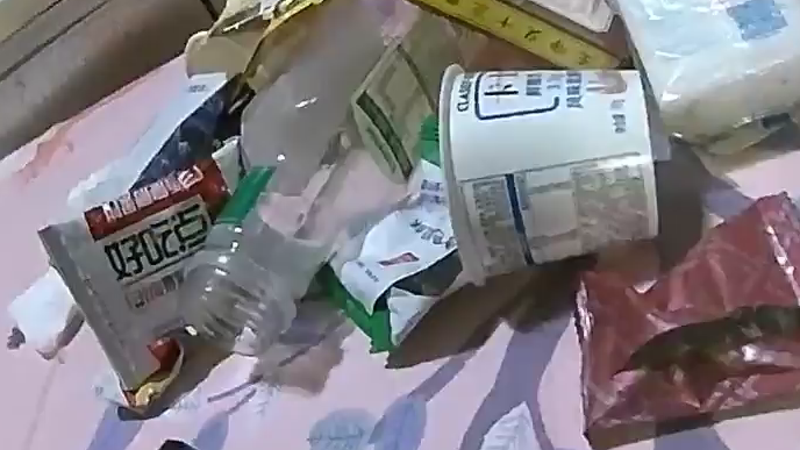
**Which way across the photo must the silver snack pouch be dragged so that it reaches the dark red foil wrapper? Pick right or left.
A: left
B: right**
B

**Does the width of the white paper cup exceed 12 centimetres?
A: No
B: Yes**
A

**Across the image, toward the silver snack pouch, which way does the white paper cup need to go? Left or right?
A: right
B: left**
B

